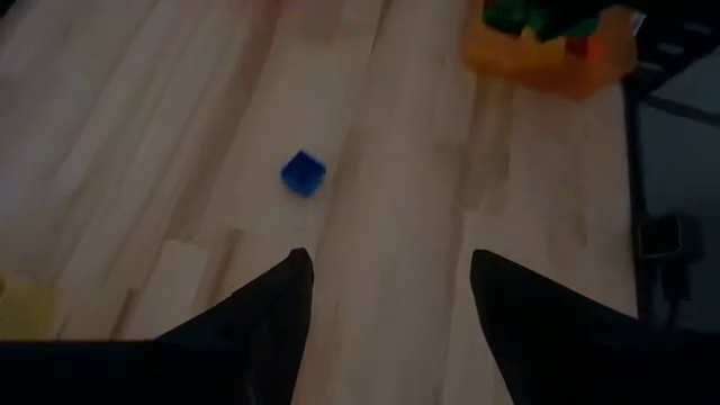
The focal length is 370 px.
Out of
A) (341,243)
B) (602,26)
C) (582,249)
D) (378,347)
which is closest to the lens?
(378,347)

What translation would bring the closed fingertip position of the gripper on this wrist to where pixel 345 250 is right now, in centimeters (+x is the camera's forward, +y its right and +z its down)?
(24.0, -2.6, 2.3)

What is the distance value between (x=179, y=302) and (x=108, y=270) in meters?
0.068

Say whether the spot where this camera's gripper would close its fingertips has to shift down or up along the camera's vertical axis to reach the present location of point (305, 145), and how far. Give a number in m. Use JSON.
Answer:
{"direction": "up", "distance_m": 0.082}

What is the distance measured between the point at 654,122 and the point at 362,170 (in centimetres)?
38.8

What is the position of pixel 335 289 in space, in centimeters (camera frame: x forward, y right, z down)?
(33.6, -2.5, 7.7)

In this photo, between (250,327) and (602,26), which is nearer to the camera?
(250,327)

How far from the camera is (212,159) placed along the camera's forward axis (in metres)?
0.362

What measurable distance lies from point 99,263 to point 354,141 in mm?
263

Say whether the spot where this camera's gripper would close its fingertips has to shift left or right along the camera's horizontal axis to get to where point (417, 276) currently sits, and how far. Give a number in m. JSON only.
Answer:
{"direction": "right", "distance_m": 0.043}

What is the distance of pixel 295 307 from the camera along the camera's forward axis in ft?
0.280

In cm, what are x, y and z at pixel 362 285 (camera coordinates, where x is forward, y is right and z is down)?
(34.1, 0.0, 7.4)

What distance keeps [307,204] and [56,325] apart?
0.229m

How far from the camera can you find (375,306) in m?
0.336

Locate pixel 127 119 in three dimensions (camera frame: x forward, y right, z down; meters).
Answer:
(0.364, -0.237, -0.087)

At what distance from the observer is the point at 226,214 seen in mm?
345

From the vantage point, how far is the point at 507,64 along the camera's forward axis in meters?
0.429

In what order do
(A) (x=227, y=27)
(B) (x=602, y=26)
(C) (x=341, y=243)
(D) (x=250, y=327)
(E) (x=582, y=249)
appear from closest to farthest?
1. (D) (x=250, y=327)
2. (C) (x=341, y=243)
3. (E) (x=582, y=249)
4. (A) (x=227, y=27)
5. (B) (x=602, y=26)

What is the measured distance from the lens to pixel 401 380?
31.7 cm

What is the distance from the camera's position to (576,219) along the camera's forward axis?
39.7 centimetres

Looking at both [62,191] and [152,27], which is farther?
[152,27]

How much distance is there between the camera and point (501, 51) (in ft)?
1.355

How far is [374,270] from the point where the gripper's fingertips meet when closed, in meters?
0.241

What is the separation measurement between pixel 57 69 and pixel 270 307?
45.3 centimetres

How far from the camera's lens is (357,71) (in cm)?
42.4

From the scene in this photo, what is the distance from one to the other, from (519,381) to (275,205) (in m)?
0.301

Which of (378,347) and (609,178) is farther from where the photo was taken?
(609,178)
